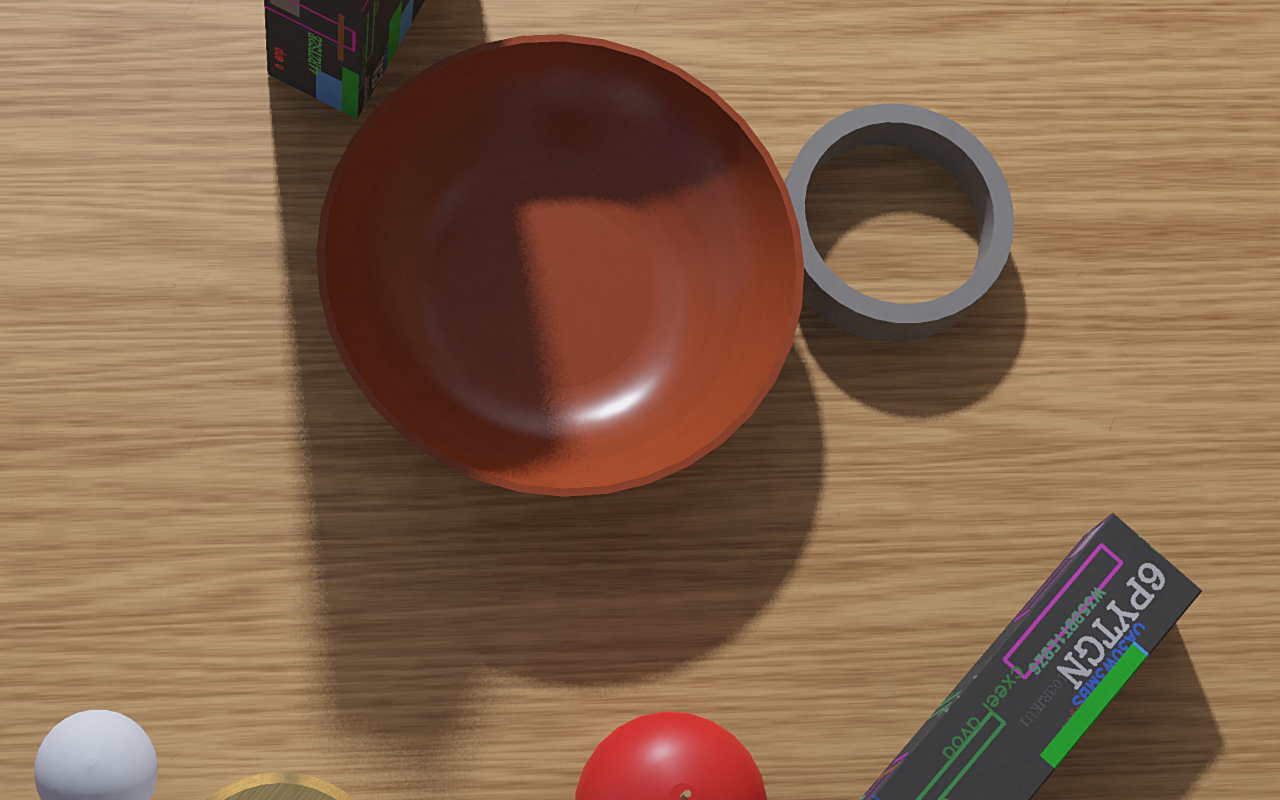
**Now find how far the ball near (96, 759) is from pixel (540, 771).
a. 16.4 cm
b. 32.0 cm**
a

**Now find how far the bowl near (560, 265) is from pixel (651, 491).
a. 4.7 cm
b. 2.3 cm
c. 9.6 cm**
c

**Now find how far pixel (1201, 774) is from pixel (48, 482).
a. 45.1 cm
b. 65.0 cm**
a

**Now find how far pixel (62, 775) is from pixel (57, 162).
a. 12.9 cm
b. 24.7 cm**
b

